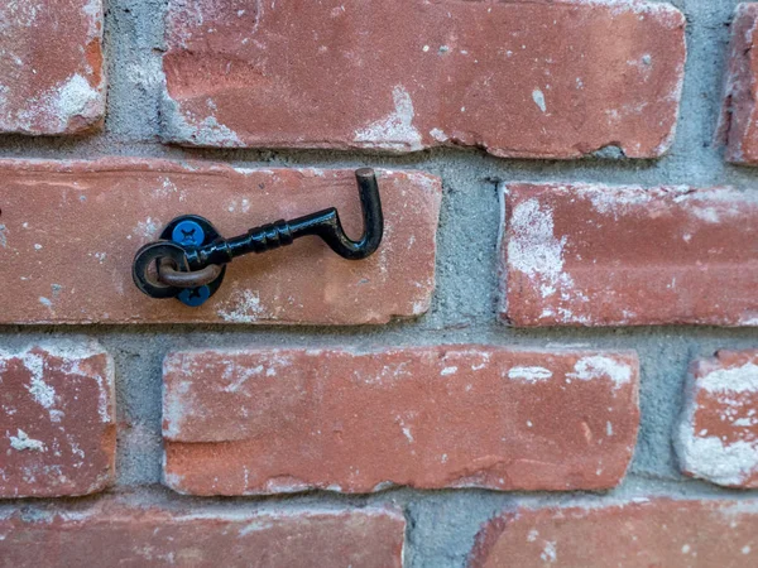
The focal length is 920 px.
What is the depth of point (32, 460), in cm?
39.9
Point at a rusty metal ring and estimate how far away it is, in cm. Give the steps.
Position in the image: (186, 278)
Edge pixels: (158, 274), (217, 277)
Apparent span = √((217 − 158)² + (277 − 274)²) = 59 px
True span ≈ 2.4 cm
Depth = focal length × true span / apparent span = 920 × 2.4 / 59 = 37.4 cm
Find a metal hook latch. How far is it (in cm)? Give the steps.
Position in the image: (210, 251)
Edge pixels: (132, 274), (379, 211)
Apparent span = √((379 − 132)² + (274 − 211)²) = 255 px
True span ≈ 10.4 cm
Depth = focal length × true span / apparent span = 920 × 10.4 / 255 = 37.5 cm
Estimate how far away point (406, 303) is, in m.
0.40
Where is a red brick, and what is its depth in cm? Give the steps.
Position in the image: (398, 418)
Edge pixels: (163, 422), (637, 418)
Apparent span = √((637 − 163)² + (422 − 418)²) = 474 px
True span ≈ 21.0 cm
Depth = focal length × true span / apparent span = 920 × 21.0 / 474 = 40.8 cm
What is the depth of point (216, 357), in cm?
39.8
